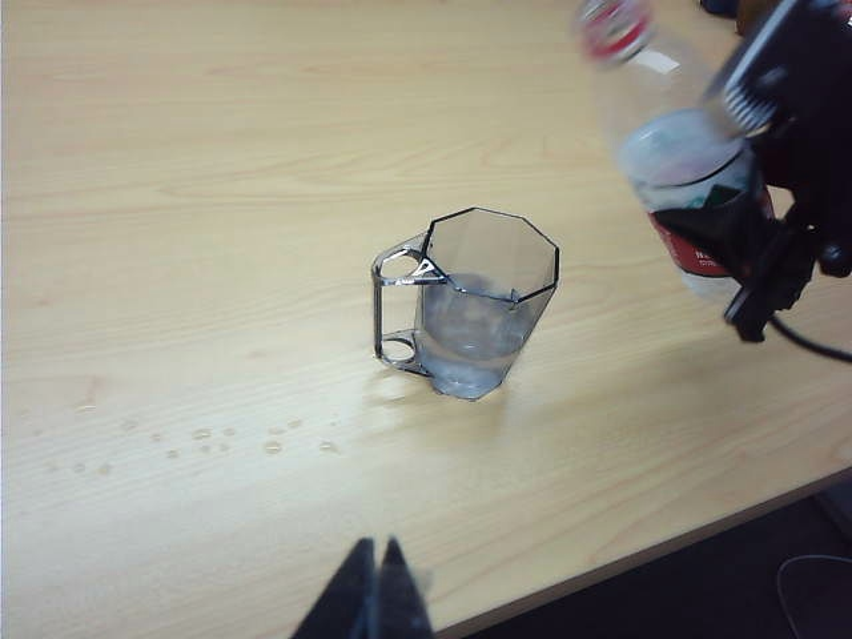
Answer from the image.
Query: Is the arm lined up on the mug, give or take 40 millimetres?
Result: No.
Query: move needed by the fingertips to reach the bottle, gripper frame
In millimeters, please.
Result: 116 millimetres to the right, 37 millimetres up and 267 millimetres forward.
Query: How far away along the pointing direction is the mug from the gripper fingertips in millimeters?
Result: 296 millimetres.
